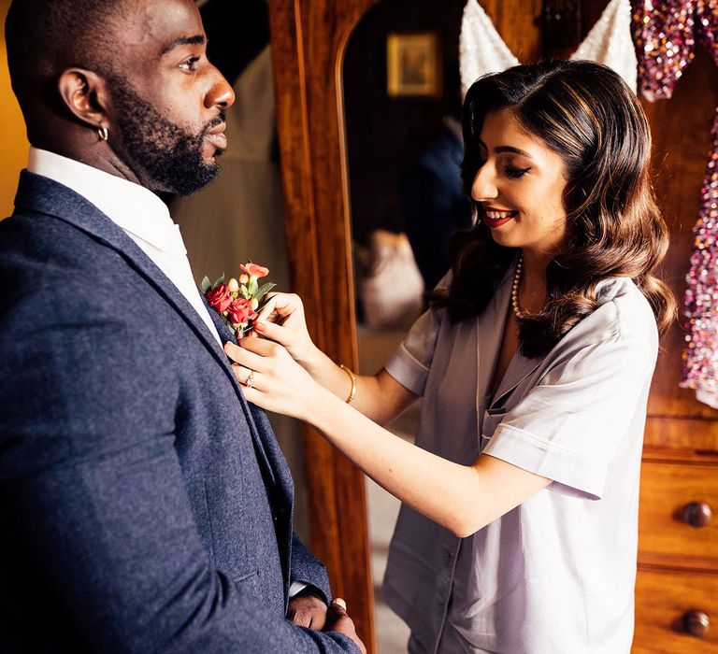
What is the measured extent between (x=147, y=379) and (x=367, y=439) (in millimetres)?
468

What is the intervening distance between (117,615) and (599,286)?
919 millimetres

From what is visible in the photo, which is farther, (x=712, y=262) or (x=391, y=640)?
(x=391, y=640)

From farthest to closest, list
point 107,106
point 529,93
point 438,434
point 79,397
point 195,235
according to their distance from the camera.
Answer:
point 195,235
point 438,434
point 529,93
point 107,106
point 79,397

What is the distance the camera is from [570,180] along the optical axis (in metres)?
1.24

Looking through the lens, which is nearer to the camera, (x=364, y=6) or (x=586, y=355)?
(x=586, y=355)

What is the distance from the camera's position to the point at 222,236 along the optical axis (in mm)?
1982

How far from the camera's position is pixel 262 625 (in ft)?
2.69

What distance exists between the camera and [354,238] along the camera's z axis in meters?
1.89

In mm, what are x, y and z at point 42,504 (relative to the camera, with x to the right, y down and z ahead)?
(-293, 165, 670)

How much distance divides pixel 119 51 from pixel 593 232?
32.0 inches

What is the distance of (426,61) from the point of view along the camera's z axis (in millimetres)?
1822

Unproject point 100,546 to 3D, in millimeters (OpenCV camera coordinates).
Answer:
(-246, 209, 689)

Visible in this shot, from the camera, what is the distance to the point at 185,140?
2.93ft

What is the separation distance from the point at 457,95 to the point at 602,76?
2.10 ft

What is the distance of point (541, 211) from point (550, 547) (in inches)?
23.5

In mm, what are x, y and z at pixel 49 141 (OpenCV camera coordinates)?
(-362, -217, 846)

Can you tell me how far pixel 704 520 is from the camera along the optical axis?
1682 millimetres

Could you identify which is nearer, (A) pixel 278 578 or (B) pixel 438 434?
(A) pixel 278 578

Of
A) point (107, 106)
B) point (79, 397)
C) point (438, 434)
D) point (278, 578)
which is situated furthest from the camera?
point (438, 434)

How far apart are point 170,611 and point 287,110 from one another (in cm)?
126

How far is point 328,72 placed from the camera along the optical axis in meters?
1.67

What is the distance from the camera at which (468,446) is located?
1.42 meters
